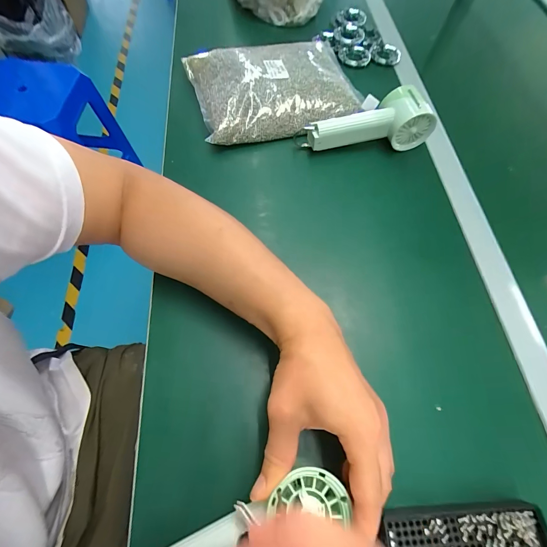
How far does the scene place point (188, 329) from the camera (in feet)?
1.103

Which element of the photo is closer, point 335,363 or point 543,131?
point 335,363

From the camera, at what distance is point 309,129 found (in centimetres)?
42.2

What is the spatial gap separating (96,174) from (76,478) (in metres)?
0.354

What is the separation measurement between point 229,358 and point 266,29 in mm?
656

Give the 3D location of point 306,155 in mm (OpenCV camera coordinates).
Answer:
(49, -176, 454)

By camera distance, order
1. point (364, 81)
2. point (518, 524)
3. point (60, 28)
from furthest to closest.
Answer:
1. point (60, 28)
2. point (364, 81)
3. point (518, 524)

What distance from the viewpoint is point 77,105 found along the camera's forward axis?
1.115m

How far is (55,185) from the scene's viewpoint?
0.775 ft

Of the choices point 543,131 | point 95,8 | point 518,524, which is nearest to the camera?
point 518,524

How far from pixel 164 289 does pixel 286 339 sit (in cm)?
16.3

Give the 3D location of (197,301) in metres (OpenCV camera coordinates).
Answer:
(-0.084, 0.031, 0.334)

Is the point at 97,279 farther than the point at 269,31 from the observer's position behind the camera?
Yes

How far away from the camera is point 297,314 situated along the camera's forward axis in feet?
0.811

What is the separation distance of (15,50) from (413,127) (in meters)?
1.788

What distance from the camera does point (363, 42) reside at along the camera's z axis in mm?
556

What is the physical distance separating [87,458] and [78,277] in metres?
0.957

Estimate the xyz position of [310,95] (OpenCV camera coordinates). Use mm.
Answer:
(54, -260, 443)

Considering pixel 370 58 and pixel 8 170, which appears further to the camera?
pixel 370 58

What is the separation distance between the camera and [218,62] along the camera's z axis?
1.508ft

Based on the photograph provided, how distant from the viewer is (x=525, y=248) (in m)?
1.591

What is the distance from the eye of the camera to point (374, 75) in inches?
21.97

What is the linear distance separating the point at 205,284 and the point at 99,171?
14.3 cm
